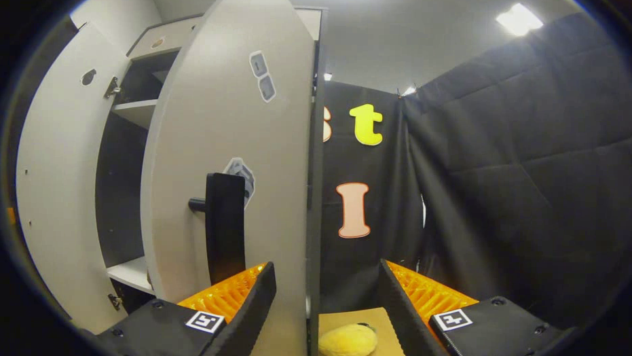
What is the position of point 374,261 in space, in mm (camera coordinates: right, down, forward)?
(302, 502, 1035)

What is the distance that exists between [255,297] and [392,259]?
1.11m

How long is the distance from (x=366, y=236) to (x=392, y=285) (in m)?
1.01

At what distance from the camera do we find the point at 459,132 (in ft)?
2.51

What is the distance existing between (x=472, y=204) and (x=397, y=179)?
0.46 m

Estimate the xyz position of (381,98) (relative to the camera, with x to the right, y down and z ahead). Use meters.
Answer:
(0.402, -0.557, 1.211)

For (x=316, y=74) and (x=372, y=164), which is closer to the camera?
(x=316, y=74)

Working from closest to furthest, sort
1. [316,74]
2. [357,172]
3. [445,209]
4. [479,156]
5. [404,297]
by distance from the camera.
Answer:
[404,297] < [316,74] < [479,156] < [445,209] < [357,172]

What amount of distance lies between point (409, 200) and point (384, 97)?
720mm

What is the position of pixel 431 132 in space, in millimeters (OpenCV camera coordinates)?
(569, -253, 946)

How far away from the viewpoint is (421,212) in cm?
100.5

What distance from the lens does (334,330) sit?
20.80 inches

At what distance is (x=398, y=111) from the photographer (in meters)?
1.20

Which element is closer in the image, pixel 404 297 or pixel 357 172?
pixel 404 297

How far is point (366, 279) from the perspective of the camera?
39.86 inches

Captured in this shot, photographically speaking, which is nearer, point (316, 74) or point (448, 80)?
point (316, 74)

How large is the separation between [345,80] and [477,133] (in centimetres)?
89.7

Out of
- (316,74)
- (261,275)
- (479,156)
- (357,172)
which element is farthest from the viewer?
(357,172)

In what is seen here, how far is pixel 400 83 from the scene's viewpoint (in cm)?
121.7

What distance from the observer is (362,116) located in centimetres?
117.6

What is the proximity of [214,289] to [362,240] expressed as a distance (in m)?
1.04

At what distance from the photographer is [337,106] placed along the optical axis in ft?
3.85

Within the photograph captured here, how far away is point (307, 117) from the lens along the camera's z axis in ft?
1.11
